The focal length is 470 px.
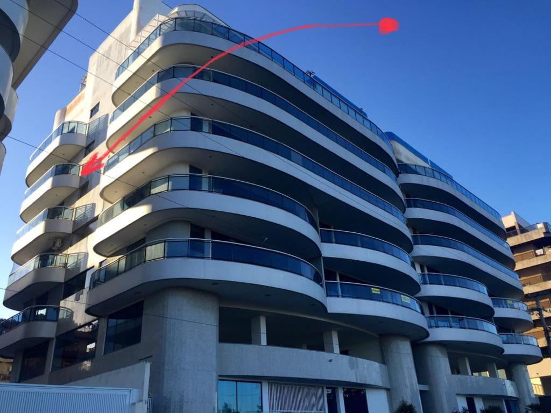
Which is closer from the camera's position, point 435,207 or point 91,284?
point 91,284

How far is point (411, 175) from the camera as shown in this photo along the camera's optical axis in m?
40.6

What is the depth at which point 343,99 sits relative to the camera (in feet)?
118

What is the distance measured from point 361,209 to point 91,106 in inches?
847

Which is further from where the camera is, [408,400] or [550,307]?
[550,307]

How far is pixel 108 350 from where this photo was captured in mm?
23750

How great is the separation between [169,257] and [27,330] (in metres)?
13.4

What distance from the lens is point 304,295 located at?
917 inches

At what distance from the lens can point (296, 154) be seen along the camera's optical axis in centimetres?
2745

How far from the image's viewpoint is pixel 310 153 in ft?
102

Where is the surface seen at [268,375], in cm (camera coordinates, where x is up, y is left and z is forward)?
(-786, 34, 2192)

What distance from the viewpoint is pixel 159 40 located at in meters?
26.6

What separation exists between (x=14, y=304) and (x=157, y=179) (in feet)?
62.0

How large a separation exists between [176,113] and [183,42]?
13.2 ft

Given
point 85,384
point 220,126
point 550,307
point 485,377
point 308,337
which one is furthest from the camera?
point 550,307

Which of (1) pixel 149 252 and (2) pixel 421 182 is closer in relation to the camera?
(1) pixel 149 252

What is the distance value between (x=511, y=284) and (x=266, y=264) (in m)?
34.7

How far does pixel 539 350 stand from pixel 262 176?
3478 cm

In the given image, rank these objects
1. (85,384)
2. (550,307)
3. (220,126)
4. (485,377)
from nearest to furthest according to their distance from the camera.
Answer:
(85,384), (220,126), (485,377), (550,307)

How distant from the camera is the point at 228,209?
74.2 ft

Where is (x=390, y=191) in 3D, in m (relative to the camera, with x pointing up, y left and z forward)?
(1.17, -8.82, 36.06)

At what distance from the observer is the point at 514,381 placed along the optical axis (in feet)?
146

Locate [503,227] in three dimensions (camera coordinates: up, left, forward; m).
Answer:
(-2.39, -25.62, 53.03)
